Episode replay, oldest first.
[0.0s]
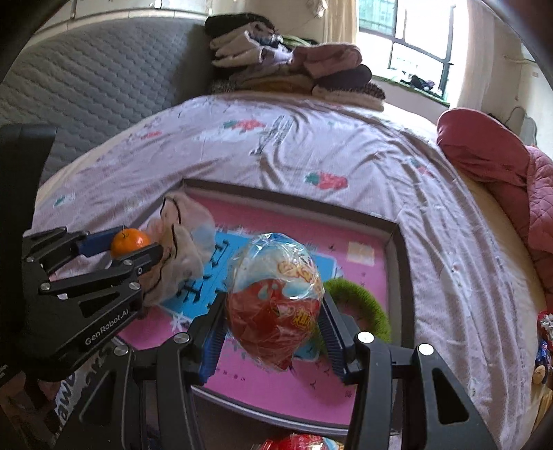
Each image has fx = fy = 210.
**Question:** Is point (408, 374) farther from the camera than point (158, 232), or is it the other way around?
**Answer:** point (158, 232)

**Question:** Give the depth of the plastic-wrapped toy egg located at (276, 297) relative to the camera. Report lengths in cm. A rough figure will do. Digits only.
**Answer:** 9

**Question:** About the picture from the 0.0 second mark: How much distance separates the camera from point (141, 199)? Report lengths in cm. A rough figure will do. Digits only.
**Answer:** 28

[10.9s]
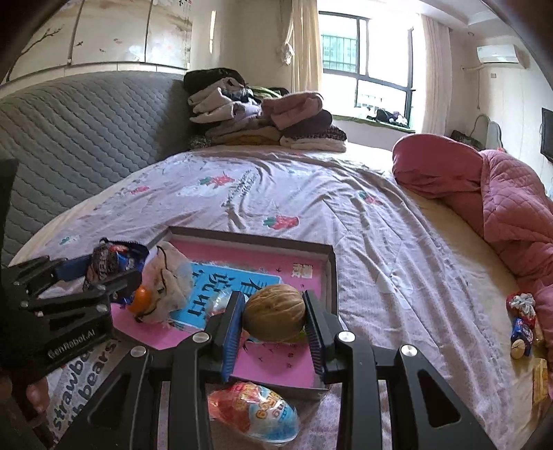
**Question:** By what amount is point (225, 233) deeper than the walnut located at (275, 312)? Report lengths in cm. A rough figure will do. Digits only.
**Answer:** 26

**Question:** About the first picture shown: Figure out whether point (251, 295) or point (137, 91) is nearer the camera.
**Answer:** point (251, 295)

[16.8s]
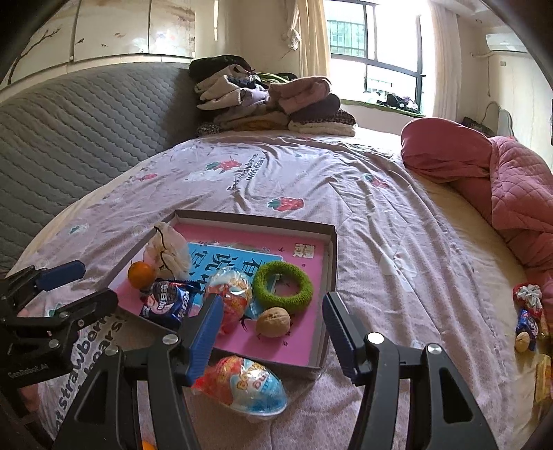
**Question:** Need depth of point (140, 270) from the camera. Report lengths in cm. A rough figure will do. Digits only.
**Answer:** 24

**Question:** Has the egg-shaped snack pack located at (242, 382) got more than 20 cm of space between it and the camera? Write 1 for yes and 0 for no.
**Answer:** 0

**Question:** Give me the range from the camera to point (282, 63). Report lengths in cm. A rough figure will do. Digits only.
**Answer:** 193

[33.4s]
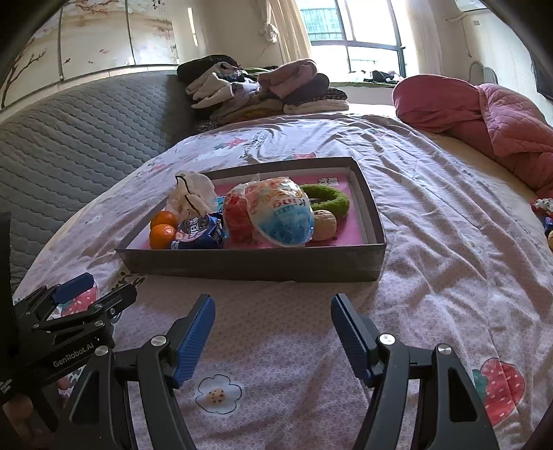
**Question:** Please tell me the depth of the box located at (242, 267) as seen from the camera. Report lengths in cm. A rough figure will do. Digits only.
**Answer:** 18

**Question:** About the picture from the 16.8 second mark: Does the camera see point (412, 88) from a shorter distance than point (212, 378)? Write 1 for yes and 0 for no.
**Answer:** 0

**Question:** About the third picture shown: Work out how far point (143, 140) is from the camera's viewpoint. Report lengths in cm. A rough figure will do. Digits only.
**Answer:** 83

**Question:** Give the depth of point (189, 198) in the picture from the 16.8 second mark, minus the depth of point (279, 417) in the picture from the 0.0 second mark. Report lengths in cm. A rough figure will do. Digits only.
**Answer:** 34

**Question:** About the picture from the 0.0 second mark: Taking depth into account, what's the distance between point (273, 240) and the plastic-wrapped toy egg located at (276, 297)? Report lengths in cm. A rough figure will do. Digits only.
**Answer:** 3

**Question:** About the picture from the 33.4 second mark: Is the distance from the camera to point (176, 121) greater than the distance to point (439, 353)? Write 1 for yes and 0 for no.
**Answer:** 1

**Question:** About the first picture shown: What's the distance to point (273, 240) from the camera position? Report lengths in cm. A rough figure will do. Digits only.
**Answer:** 11

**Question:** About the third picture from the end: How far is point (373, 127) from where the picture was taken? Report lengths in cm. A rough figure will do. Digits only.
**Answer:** 225

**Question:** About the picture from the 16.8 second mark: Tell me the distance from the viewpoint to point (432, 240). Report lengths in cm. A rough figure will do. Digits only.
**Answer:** 32

